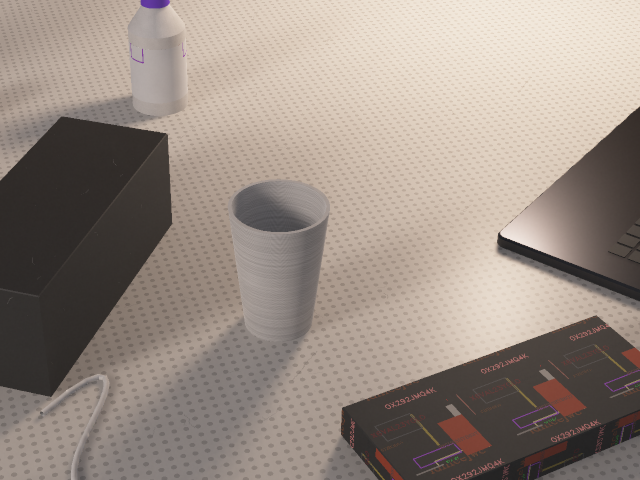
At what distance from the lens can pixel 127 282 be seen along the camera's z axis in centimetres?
110.1

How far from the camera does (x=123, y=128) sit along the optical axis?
1.14 metres

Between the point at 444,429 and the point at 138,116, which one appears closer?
the point at 444,429

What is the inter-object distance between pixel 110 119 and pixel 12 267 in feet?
1.38

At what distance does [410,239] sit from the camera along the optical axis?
1.18 meters

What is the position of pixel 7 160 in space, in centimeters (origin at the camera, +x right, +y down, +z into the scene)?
(-31.1, -7.9, 127.8)

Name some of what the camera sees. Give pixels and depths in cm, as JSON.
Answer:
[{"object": "cup", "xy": [278, 257], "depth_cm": 98.9}]

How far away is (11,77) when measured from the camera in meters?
1.43

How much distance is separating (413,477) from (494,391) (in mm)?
113

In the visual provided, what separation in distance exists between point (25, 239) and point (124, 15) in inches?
25.24

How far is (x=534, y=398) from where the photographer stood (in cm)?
95.4

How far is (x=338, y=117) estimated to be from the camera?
4.483 ft

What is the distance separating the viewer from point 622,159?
1282 mm

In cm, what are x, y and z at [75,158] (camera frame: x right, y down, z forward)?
(-20.9, -7.0, 109.4)

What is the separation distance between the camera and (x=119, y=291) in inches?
42.77

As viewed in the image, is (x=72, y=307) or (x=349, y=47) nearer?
(x=72, y=307)

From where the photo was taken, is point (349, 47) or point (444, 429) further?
point (349, 47)

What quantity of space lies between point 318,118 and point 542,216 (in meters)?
0.29
